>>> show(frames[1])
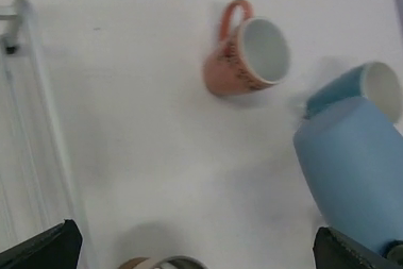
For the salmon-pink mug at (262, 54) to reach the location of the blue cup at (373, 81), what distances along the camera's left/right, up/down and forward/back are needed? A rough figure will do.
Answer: 15 cm to the right, 1 cm down, 7 cm forward
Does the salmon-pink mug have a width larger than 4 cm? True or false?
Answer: true
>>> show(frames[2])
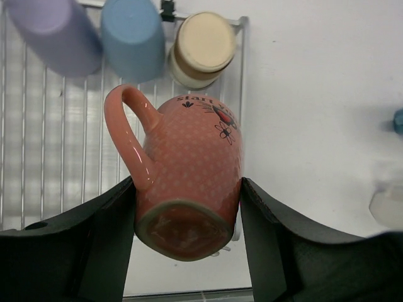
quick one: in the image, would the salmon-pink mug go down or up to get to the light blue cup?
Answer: up
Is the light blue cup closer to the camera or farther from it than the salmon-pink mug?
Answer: farther
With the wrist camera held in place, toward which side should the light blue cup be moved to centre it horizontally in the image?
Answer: right
